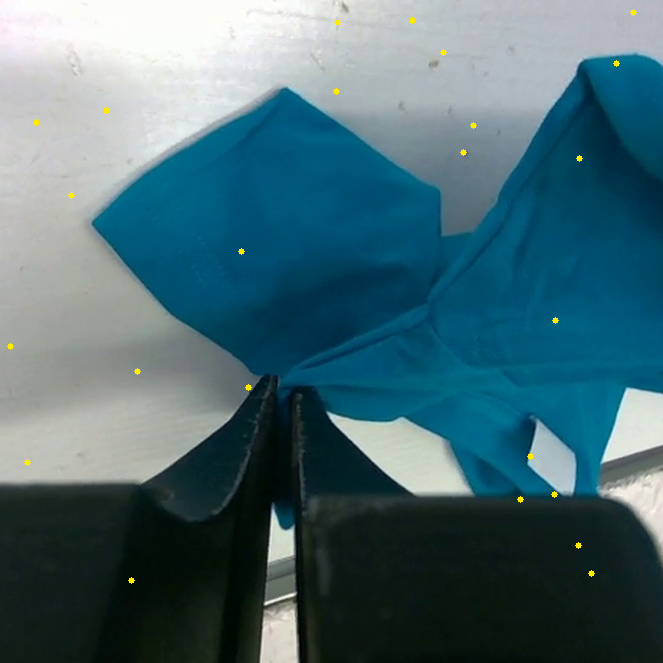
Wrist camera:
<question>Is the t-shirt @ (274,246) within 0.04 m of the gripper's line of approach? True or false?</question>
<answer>true</answer>
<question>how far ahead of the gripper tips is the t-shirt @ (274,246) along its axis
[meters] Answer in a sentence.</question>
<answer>Projected onto the approach axis, the distance from the fingertips to the t-shirt @ (274,246) comes to 0.047 m.</answer>
